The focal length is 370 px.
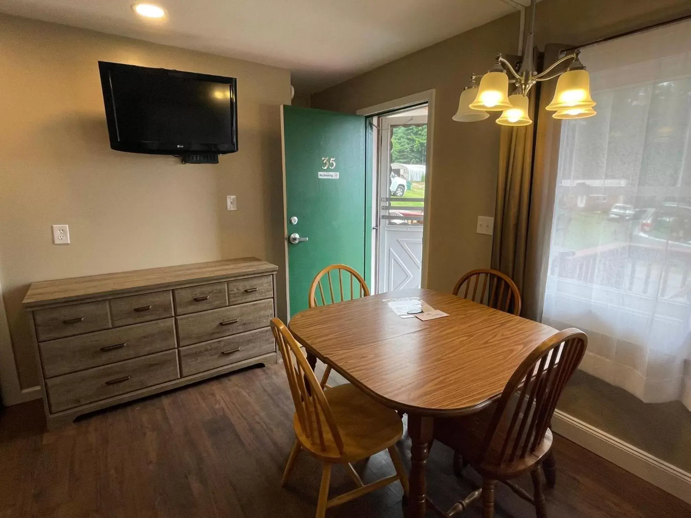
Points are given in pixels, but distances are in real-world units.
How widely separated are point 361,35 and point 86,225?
2.23 meters

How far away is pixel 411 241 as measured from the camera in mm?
3910

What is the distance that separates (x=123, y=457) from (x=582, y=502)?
2.25 meters

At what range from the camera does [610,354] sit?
1.83 meters

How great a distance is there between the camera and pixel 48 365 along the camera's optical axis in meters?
2.08

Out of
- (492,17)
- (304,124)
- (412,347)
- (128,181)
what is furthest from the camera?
(304,124)

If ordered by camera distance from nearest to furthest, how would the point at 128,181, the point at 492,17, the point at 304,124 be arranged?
1. the point at 492,17
2. the point at 128,181
3. the point at 304,124

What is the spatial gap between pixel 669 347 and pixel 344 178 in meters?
2.52

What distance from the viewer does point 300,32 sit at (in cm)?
239

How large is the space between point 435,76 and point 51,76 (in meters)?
2.49

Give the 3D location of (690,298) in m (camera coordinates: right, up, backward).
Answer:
(1.45, -0.17, -1.56)

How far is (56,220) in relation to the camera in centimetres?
239

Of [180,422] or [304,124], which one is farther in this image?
[304,124]

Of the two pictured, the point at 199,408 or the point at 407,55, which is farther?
the point at 407,55

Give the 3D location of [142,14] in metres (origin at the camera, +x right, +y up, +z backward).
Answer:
(-1.16, 1.40, -2.12)

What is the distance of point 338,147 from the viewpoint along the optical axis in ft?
10.8

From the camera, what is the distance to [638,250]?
66.5 inches

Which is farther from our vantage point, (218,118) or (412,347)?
(218,118)

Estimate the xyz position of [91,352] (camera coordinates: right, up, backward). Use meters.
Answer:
(-1.51, -0.55, -2.19)

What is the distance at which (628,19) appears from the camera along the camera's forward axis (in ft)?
5.49

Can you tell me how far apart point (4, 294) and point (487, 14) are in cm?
338

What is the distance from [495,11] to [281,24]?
4.12ft

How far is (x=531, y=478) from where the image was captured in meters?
1.50
